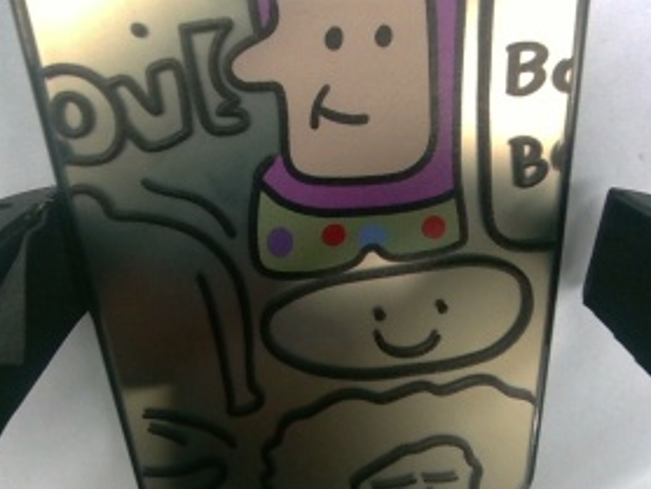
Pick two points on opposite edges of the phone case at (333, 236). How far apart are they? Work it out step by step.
Actual span: about 6.7 cm
Edge pixels: (78, 236), (560, 236)
Apparent span = 560 - 78 = 482 px
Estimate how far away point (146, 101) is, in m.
0.063
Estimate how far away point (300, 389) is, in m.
0.078
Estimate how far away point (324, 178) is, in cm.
6.7
